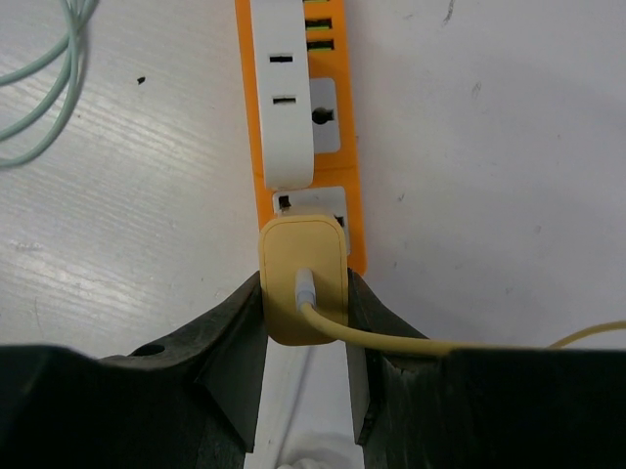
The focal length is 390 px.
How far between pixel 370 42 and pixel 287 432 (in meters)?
0.192

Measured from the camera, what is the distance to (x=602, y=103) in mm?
223

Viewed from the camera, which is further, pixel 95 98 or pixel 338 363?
pixel 95 98

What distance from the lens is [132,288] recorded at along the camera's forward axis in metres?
0.199

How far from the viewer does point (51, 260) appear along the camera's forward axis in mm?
193

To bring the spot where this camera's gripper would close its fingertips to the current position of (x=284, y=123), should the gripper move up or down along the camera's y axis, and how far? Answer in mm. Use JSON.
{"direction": "up", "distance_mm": 51}

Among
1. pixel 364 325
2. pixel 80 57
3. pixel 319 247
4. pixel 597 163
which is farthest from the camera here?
pixel 597 163

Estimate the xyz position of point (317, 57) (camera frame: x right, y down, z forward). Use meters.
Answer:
(-0.002, -0.080, 0.174)

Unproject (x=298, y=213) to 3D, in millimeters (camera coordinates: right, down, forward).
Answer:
(-7, -6, 124)

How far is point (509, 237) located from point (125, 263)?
212 millimetres

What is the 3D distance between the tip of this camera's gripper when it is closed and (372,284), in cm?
7.4

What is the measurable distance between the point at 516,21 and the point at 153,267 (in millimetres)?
241

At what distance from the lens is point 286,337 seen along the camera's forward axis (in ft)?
0.277

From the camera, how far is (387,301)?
0.216 m

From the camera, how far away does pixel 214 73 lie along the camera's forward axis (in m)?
0.196

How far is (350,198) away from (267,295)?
0.248 ft

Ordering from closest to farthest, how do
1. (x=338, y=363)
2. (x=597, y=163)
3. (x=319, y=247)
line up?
1. (x=338, y=363)
2. (x=319, y=247)
3. (x=597, y=163)

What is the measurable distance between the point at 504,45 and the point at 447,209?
98mm

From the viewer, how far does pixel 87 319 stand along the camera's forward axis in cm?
19.7

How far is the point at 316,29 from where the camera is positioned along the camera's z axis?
17.3 centimetres

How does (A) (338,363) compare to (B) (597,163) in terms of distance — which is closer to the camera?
(A) (338,363)

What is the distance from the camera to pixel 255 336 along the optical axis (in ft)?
0.278

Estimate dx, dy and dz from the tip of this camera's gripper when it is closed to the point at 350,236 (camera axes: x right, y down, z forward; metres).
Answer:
(0.019, -0.017, 0.031)

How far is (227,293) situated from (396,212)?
0.102m

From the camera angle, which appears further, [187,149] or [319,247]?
[187,149]

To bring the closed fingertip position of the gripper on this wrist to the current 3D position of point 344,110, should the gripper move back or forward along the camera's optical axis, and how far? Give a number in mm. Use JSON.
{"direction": "forward", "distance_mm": 27}

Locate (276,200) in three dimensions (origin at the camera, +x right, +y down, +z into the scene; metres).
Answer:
(-0.020, -0.014, 0.174)
